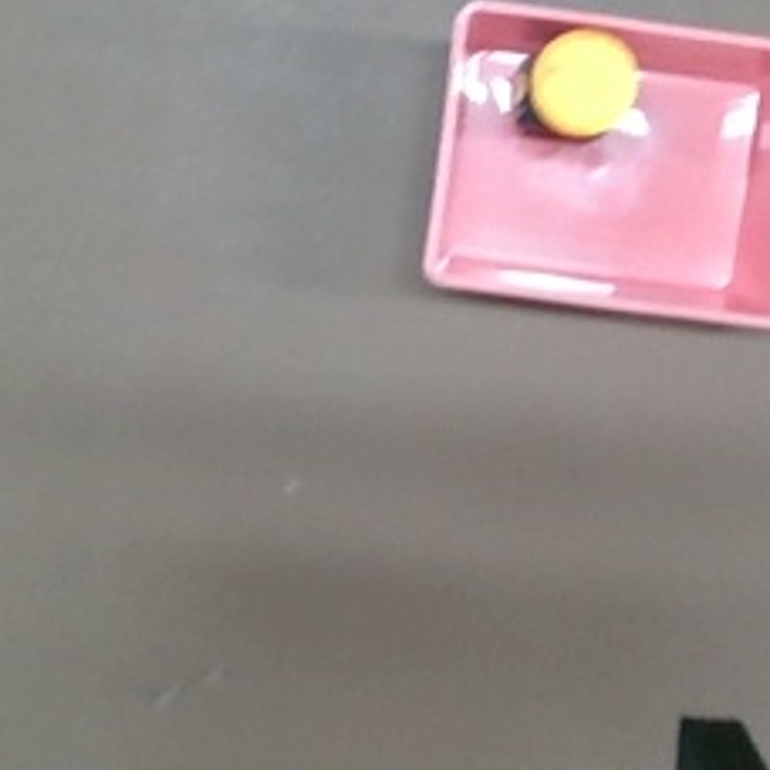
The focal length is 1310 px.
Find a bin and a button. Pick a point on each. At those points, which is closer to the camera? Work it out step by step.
Bin: pixel (704, 187), depth ≈ 56.8 cm
Button: pixel (582, 86), depth ≈ 49.0 cm
Compare the depths: 49.0 < 56.8
Answer: button
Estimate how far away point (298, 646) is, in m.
0.581
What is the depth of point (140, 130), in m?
0.569
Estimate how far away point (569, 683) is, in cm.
58.2
